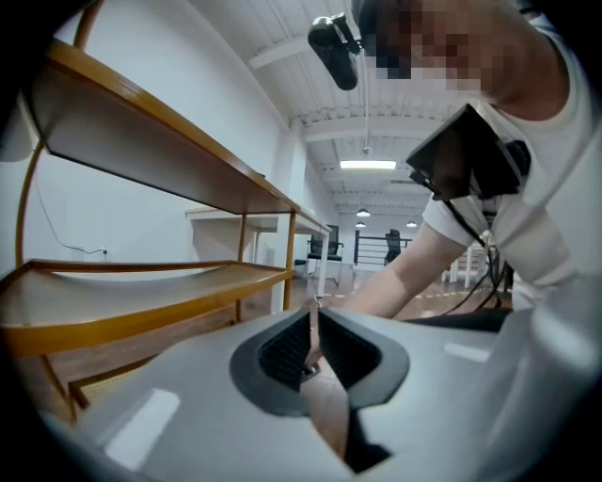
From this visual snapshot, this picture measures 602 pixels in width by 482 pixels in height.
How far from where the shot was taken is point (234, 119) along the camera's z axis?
1.092 m

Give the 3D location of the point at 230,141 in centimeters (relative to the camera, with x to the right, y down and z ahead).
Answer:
(-71.0, -95.5, 112.7)

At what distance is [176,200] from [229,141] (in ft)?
2.540

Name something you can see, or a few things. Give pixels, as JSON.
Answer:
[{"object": "shelf boards", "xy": [123, 302]}]

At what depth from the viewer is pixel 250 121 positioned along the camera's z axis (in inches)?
51.23

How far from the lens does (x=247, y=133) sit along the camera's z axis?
1314 mm

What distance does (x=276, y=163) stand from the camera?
1.928 meters

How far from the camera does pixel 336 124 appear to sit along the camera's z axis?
1975 mm

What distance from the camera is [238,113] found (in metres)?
1.113

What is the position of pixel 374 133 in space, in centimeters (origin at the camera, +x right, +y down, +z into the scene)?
(116.4, -175.9, 187.1)

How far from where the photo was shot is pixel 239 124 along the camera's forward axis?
116.6 cm

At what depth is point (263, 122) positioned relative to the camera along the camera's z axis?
4.975 feet
